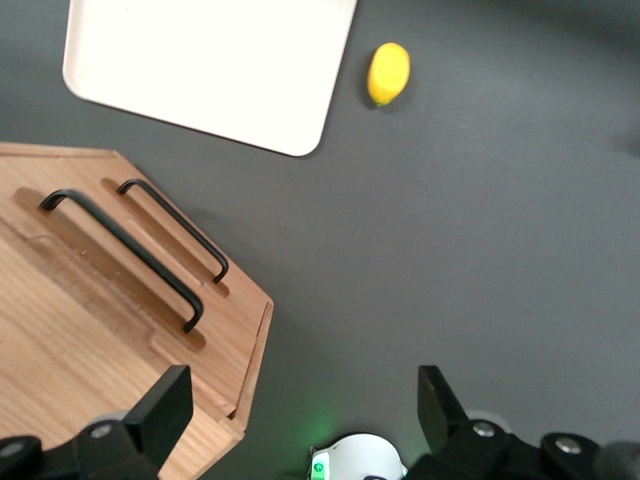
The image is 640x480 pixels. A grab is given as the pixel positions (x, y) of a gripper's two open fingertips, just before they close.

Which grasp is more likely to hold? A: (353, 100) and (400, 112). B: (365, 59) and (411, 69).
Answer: B

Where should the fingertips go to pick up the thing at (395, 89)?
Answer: [[361, 69], [409, 84]]

